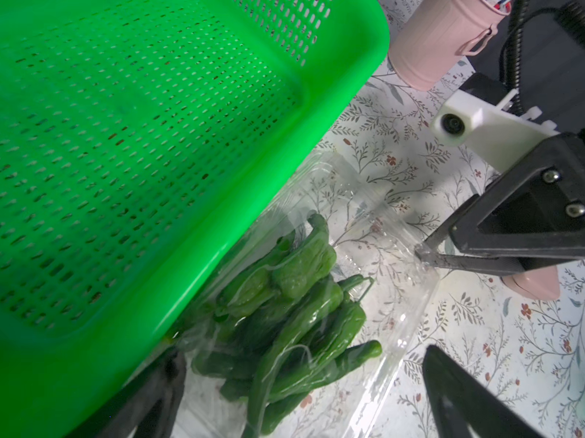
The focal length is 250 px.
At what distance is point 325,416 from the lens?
7.34 inches

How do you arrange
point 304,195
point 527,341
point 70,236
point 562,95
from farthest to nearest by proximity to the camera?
point 562,95 → point 527,341 → point 304,195 → point 70,236

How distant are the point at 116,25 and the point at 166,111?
86 millimetres

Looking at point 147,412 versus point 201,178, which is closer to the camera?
point 147,412

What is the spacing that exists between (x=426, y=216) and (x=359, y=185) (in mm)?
96

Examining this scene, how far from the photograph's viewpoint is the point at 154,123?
208 mm

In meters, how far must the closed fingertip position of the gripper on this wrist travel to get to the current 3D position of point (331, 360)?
0.048

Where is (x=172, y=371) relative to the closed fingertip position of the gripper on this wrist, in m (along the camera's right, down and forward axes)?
(-0.046, 0.000, -0.007)

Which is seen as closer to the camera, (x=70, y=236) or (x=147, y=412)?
(x=147, y=412)

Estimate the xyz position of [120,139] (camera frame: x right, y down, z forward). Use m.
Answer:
(-0.133, -0.057, 0.194)

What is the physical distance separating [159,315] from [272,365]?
64 millimetres

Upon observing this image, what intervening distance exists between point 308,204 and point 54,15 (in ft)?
0.828

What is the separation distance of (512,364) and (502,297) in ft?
0.228

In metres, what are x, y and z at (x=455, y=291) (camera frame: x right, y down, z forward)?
(0.184, 0.077, 0.272)

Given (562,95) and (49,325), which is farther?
(562,95)

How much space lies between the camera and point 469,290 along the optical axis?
28.0cm

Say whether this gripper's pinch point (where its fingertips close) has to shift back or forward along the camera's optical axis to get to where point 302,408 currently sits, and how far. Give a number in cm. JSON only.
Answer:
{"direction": "forward", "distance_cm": 8.8}

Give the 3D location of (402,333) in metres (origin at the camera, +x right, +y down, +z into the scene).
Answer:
(0.105, 0.102, 0.232)

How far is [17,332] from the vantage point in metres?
0.144

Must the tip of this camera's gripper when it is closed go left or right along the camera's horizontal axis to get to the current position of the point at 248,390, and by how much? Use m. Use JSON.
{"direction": "left", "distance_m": 0.028}

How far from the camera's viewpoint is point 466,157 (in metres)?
0.362

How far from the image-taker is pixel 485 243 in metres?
0.145

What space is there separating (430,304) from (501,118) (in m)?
0.173

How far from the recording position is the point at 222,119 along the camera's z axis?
0.232m

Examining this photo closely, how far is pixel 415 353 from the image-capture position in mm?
230

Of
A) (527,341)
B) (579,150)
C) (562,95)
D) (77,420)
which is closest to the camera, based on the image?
(77,420)

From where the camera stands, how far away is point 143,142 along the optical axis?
20.0cm
